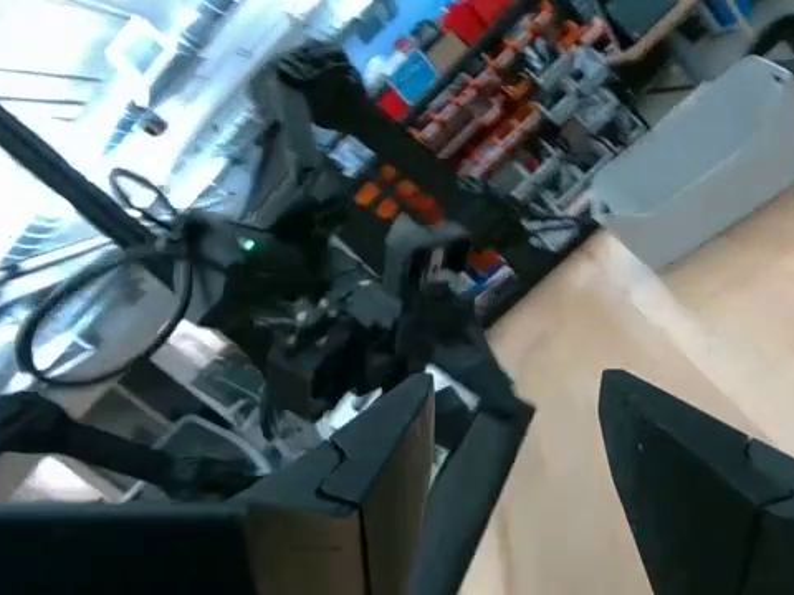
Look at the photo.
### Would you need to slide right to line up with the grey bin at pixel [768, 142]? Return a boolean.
true

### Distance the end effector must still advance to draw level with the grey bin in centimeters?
35.5

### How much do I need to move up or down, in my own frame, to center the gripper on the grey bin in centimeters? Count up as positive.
2.4

